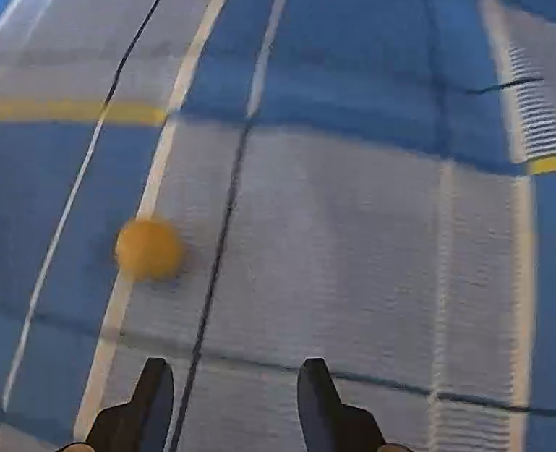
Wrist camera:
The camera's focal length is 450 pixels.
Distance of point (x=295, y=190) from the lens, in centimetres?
18.9 centimetres
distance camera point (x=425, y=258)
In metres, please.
0.174 metres
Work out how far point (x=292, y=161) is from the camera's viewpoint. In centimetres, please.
19.5 centimetres
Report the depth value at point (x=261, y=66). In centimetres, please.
22.0 centimetres
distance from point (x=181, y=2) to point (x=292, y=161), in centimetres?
14.1 centimetres
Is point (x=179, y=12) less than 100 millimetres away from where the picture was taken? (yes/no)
No
